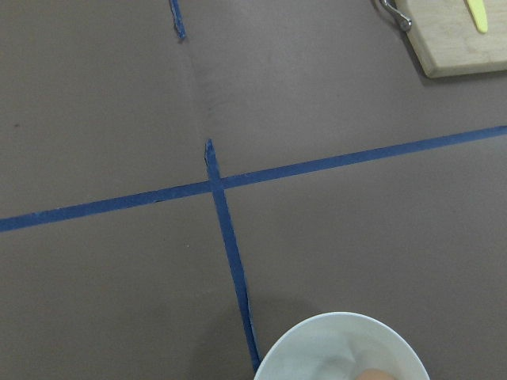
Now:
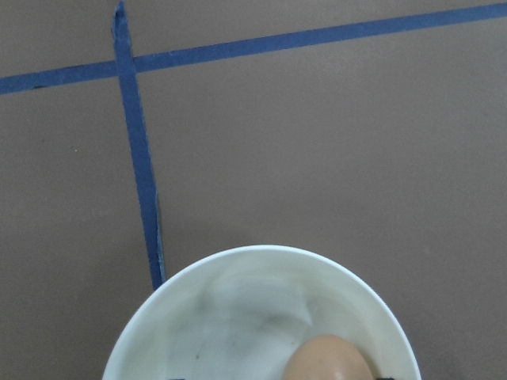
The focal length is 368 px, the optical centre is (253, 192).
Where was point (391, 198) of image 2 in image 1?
[399, 272]
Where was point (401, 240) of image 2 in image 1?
[407, 301]
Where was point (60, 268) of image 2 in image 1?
[183, 331]
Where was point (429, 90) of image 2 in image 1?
[416, 196]
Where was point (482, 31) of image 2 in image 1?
[446, 153]
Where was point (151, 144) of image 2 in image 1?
[238, 239]
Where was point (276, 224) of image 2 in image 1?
[325, 293]
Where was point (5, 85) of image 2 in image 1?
[134, 200]
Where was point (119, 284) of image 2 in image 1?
[224, 341]
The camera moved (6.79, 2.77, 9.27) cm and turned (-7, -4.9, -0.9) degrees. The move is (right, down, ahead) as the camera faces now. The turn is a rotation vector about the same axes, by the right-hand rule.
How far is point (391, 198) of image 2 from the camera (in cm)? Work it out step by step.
In image 1: (399, 272)
Lens distortion: small
With the camera's turn undone = (399, 272) rotated by (7, 4.9, 0.9) degrees = (433, 231)
Parallax in x = 433 − 391 = 42 px
Pixels from centre = 433 − 253 = 180 px
Depth = (focal length × move right − pixels from centre × move ahead) / parallax = (368 × 6.79 − 180 × 9.27) / 42 = (2498.72 − 1668.6) / 42 = 830.12 / 42 = 19.8 cm
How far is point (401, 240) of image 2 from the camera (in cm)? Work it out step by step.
In image 1: (407, 301)
Lens distortion: small
With the camera's turn undone = (407, 301) rotated by (7, 4.9, 0.9) degrees = (439, 260)
Parallax in x = 439 − 401 = 38 px
Pixels from centre = 439 − 253 = 186 px
Depth = (focal length × move right − pixels from centre × move ahead) / parallax = (368 × 6.79 − 186 × 9.27) / 38 = (2498.72 − 1724.22) / 38 = 774.5 / 38 = 20.4 cm
